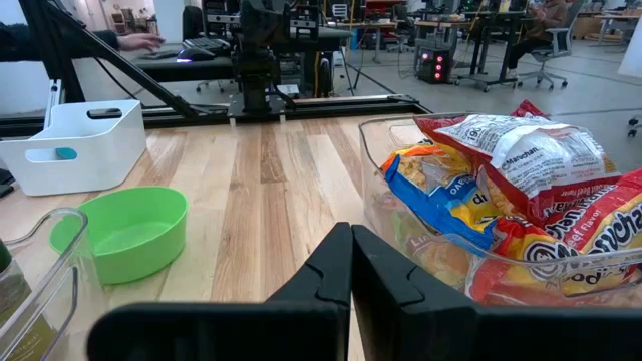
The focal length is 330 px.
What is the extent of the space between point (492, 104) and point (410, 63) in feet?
6.74

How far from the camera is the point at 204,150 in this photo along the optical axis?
575mm

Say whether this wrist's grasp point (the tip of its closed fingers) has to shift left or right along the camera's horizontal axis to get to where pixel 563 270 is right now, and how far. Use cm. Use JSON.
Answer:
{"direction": "right", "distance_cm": 12.7}

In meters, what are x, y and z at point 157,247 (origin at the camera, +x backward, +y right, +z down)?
(-0.304, -0.152, 0.061)

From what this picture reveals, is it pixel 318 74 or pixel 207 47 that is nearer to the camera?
pixel 207 47

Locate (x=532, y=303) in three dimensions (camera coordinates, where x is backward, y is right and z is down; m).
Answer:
(-0.206, 0.135, 0.078)

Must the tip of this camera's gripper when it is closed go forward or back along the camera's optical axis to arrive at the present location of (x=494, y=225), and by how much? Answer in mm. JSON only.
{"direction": "forward", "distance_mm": 96}

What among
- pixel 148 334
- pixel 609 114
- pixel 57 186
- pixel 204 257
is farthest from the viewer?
pixel 609 114

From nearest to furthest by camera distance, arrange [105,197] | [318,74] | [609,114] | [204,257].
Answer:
[204,257] < [105,197] < [318,74] < [609,114]

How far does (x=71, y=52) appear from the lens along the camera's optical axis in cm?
63.6

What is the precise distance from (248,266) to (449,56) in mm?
5201

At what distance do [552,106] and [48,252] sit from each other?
4.63 m

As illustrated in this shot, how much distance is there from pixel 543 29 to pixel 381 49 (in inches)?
92.74

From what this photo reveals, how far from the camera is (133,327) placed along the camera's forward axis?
35 mm

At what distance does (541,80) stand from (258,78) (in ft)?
17.48

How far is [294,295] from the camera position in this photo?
0.06 metres

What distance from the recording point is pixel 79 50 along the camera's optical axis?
2.171 feet

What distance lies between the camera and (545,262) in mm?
182

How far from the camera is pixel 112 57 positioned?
668 mm

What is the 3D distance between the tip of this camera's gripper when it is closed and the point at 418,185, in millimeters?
158

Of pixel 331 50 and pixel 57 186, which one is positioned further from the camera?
pixel 331 50

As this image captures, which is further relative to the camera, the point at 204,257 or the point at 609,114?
the point at 609,114

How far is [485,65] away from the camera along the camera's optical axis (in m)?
5.23

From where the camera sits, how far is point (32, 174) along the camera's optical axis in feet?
1.36

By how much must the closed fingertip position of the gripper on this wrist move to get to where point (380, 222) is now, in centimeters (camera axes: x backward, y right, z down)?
(-25.4, 5.6, 2.6)

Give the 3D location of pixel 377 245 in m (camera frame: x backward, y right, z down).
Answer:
(-0.087, 0.015, 0.017)

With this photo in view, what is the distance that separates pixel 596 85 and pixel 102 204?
5.99 m
